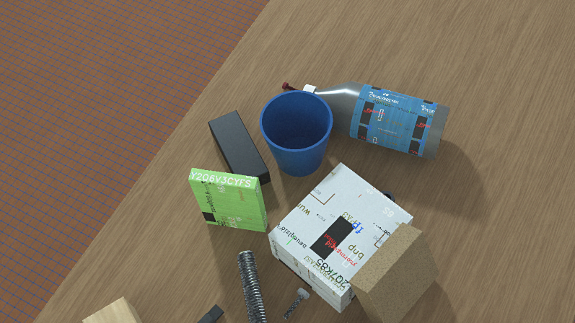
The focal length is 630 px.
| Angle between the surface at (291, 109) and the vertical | 9 deg |
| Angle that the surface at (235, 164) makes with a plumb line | 90 deg |
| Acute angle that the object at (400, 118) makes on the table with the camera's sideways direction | 21 deg |
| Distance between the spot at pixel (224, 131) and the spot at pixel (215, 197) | 5.0 inches |
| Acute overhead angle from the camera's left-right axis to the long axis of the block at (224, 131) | 65 deg |
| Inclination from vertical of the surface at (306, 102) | 9 deg |
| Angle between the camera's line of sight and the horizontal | 60 deg |
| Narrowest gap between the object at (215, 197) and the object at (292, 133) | 2.1 inches |
